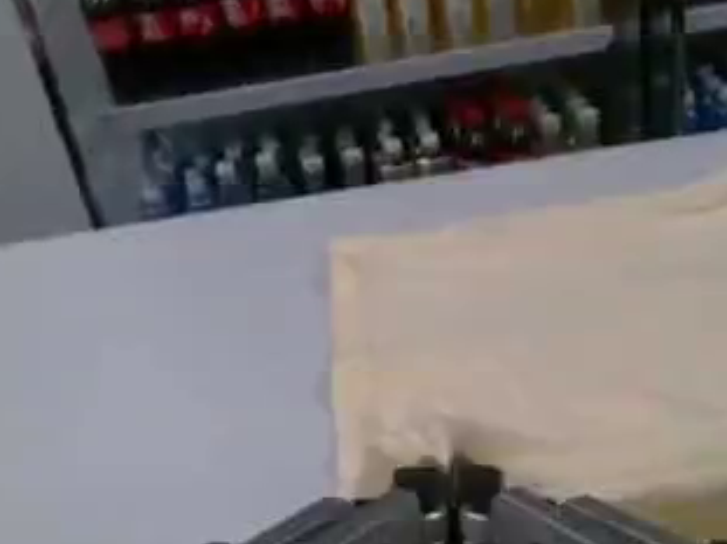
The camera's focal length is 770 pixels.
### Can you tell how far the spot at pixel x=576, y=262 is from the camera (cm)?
Depth: 46 cm.

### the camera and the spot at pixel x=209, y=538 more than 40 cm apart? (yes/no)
No

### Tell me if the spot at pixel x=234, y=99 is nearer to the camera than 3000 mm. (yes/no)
Yes

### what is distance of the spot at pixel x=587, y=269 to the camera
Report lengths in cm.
The spot at pixel x=587, y=269 sits about 45 cm away.

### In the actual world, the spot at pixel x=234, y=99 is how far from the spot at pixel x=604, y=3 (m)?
Straight line: 0.64 m.

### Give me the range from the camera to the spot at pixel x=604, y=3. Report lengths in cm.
Its depth is about 129 cm.

